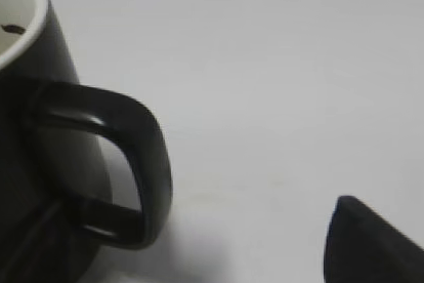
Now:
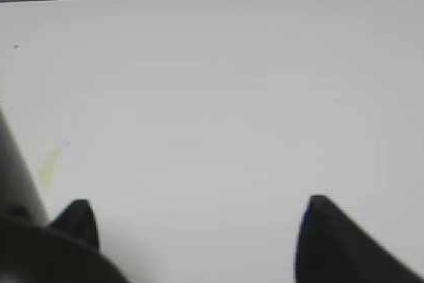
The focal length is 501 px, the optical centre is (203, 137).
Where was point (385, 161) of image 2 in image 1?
[327, 81]
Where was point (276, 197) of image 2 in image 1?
[245, 110]
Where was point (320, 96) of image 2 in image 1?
[278, 35]
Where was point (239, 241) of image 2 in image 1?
[219, 141]
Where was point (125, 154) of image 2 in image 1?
[128, 86]
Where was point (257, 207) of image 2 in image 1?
[232, 118]
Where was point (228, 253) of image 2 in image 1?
[212, 149]
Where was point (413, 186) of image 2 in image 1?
[347, 97]
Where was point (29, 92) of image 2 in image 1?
hidden
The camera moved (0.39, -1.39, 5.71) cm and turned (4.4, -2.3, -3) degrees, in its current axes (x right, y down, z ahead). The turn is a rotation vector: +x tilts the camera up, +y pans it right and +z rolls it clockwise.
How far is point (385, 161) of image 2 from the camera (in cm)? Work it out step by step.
Match in image 1: (327, 81)
Lens distortion: small
Corrected for the turn = (327, 81) rotated by (-4.4, 2.3, 3) degrees = (350, 126)
Shift in x = 350 − 385 = -35 px
Pixels from centre = 350 − 203 = 147 px
Depth = (focal length × move right − pixels from centre × move ahead) ÷ shift = (501 × 0.39 − 147 × 5.71) ÷ (-35) = (195.39 − 839.37) ÷ (-35) = -643.98 ÷ (-35) = 18.4 cm
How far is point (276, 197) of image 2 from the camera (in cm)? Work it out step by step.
Match in image 1: (245, 110)
Lens distortion: small
Corrected for the turn = (245, 110) rotated by (-4.4, 2.3, 3) degrees = (266, 151)
Shift in y = 151 − 197 = -46 px
Pixels from centre = 151 − 137 = 14 px
Depth = (focal length × move down − pixels from centre × move ahead) ÷ shift = (501 × (-1.39) − 14 × 5.71) ÷ (-46) = (-696.39 − 79.94) ÷ (-46) = -776.33 ÷ (-46) = 16.9 cm
